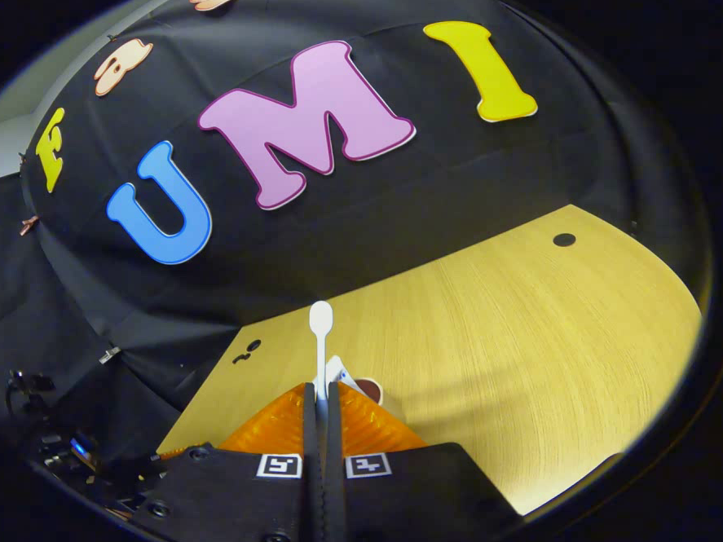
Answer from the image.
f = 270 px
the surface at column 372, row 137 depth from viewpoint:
42 cm
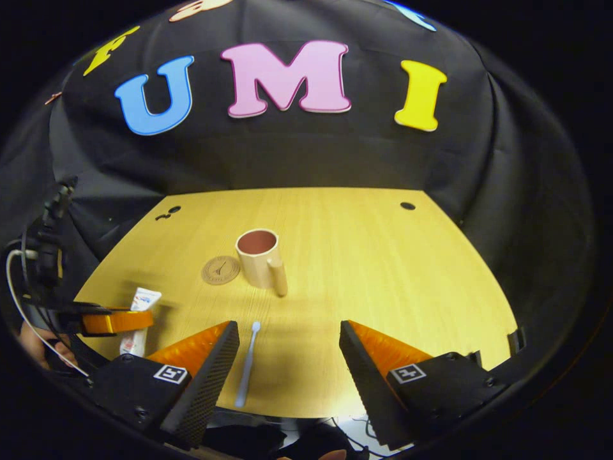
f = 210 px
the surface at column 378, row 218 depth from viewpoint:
54 cm
